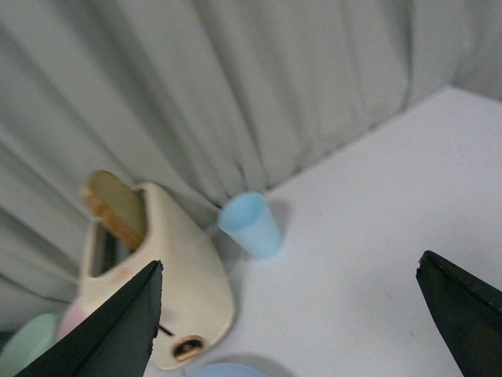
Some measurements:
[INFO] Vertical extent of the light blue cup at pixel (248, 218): 8.4 cm.
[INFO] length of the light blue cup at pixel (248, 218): 10.7 cm.
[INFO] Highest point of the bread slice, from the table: 23.2 cm.
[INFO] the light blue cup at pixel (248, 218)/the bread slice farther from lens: The light blue cup.
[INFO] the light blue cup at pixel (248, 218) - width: 6.6 cm.
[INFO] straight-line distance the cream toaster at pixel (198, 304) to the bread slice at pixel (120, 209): 15.0 cm.
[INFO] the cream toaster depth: 36.4 cm.
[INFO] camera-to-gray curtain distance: 43.6 cm.
